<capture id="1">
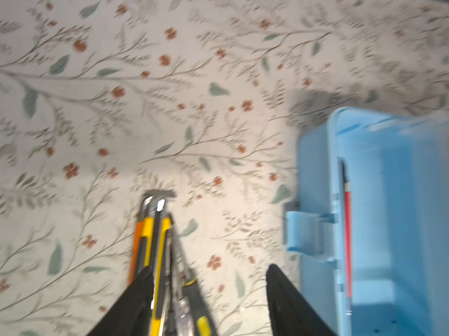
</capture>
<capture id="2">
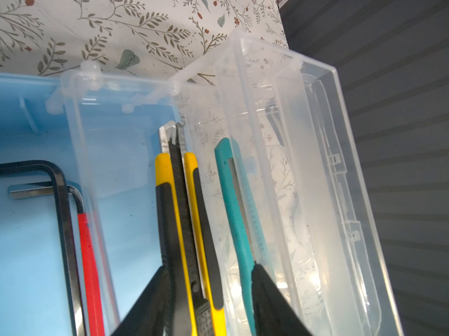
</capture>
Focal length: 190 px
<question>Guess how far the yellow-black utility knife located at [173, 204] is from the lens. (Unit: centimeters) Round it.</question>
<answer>roughly 11 cm</answer>
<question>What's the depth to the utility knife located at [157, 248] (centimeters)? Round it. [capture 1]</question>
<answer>roughly 20 cm</answer>
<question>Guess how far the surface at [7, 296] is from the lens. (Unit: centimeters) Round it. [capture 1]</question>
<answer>roughly 18 cm</answer>
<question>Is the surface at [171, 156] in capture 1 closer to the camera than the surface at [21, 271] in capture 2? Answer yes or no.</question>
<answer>no</answer>
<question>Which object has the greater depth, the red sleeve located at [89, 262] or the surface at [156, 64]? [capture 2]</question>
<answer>the surface at [156, 64]</answer>
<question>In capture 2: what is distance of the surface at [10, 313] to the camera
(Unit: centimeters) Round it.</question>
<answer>roughly 12 cm</answer>
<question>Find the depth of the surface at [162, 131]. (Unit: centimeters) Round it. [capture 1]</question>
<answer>roughly 24 cm</answer>
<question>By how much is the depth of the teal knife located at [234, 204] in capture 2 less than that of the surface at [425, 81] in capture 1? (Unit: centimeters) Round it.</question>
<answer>21 cm</answer>
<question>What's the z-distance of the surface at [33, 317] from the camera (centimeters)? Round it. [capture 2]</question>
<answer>roughly 13 cm</answer>
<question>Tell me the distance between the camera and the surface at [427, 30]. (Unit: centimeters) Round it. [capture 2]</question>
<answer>roughly 36 cm</answer>
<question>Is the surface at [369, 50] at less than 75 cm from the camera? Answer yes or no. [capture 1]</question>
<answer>yes</answer>
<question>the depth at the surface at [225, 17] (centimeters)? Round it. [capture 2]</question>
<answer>roughly 33 cm</answer>
